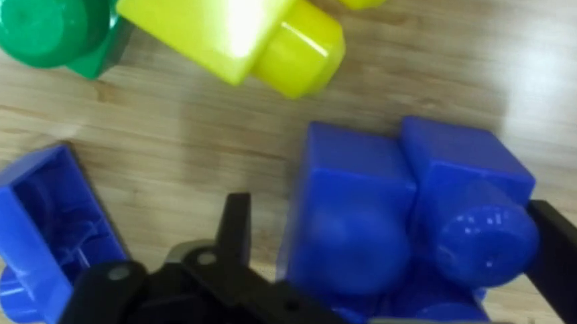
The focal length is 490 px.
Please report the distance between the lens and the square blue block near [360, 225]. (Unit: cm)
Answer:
13.0
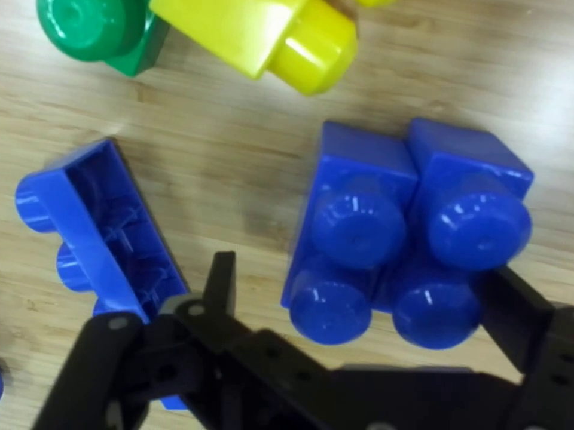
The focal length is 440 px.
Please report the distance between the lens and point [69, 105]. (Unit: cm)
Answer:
17.7
